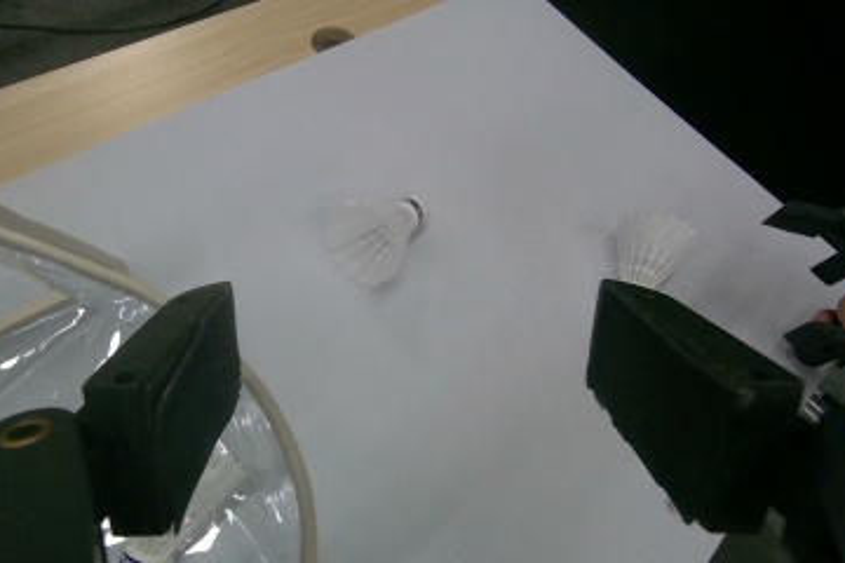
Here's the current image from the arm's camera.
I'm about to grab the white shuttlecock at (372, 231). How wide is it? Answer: Approx. 6.1 cm.
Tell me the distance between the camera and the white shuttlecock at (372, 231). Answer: Approx. 39.0 cm.
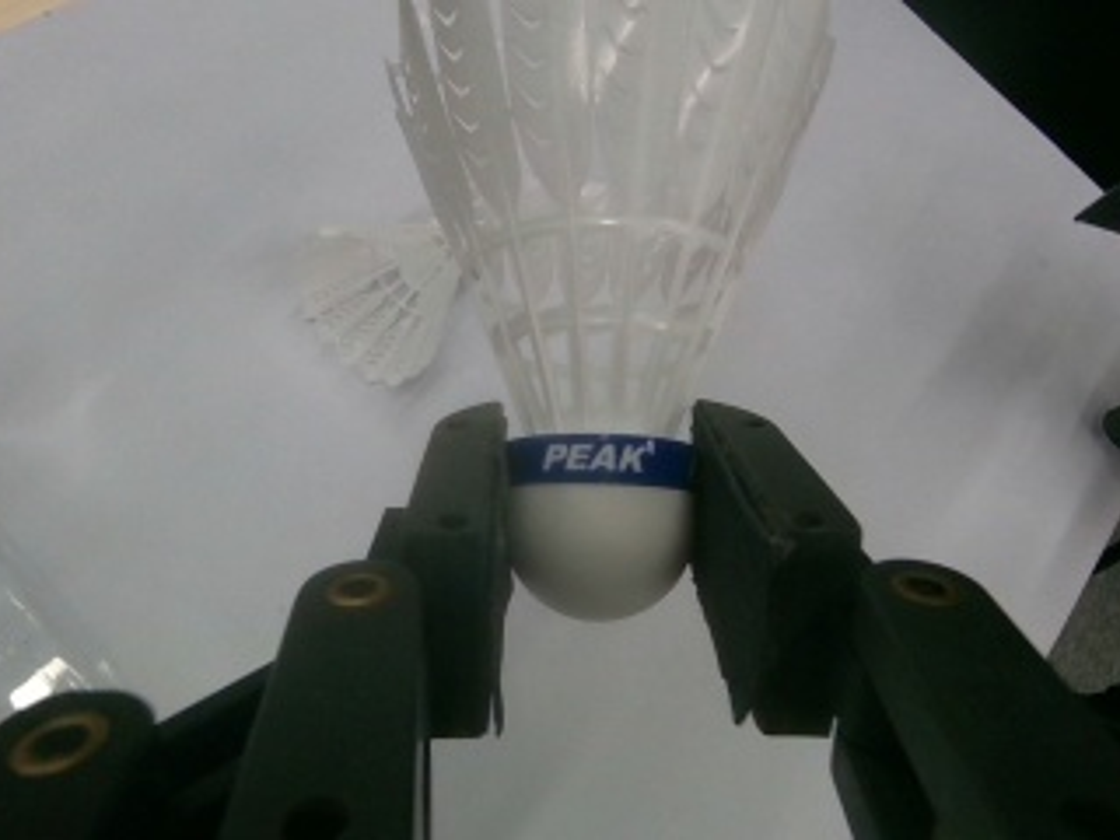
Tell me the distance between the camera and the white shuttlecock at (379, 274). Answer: Approx. 31.4 cm.
